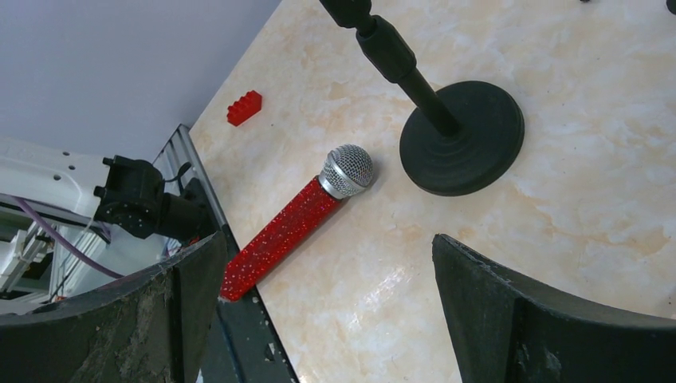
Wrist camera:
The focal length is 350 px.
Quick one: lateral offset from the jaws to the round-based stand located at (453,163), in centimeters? right 10.2 centimeters
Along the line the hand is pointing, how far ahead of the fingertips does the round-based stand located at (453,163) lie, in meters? ~0.127 meters
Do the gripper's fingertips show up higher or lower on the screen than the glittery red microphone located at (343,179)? lower
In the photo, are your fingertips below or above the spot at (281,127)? below
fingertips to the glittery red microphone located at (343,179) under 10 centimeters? no
